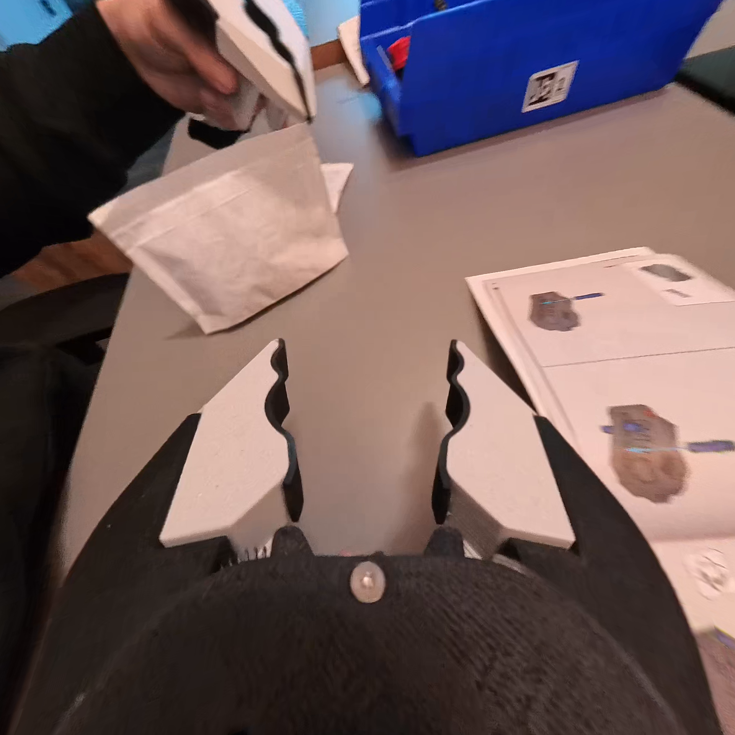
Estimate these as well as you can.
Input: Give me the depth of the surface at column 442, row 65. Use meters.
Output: 0.258 m
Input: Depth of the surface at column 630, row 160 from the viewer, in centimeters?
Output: 26.9 cm
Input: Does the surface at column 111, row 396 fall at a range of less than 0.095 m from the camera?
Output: no
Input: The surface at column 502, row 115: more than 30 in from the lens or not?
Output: no
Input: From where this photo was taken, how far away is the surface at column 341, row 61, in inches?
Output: 19.5 in
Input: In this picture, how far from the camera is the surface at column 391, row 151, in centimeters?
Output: 33.9 cm
